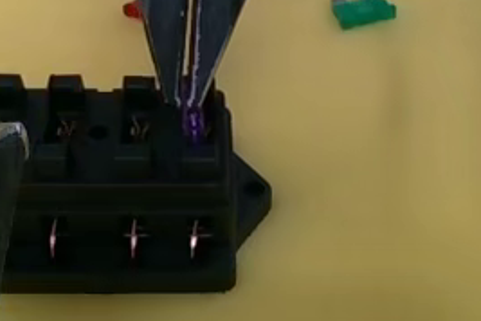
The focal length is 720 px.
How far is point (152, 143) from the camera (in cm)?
16.1
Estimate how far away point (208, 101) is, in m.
0.166
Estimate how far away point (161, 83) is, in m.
0.156
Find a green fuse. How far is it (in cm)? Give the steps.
Pixel: (370, 9)
Opposite edges: (333, 15), (387, 1)
Size in the image = sqrt((387 - 333)^2 + (15 - 1)^2) = 56 px
Actual size: about 1.9 cm
Distance from the camera = focal length * actual size / size in the image = 720 * 1.9 / 56 = 24.4 cm
